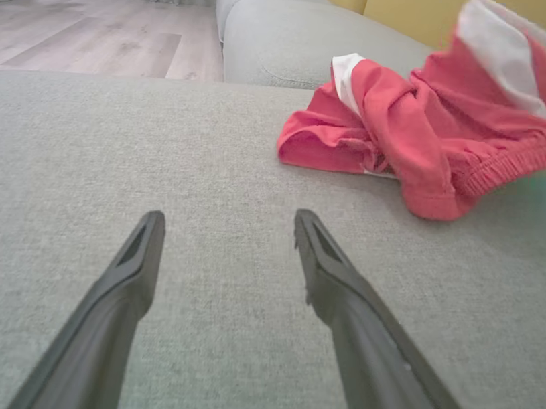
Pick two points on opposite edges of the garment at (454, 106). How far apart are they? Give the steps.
Actual size ≈ 14.3 cm
Endpoints: (413, 212), (496, 3)
Apparent size = √((496 - 413)² + (212 - 3)²) = 225 px
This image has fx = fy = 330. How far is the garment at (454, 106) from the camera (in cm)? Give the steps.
Depth = focal length · actual size / apparent size = 330 · 14.3 / 225 = 21.0 cm
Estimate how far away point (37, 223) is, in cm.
18.3
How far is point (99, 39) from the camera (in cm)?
189.7
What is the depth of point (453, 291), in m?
0.175
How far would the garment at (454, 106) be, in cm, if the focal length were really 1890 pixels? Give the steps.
Depth = focal length · actual size / apparent size = 1890 · 14.3 / 225 = 120.1 cm
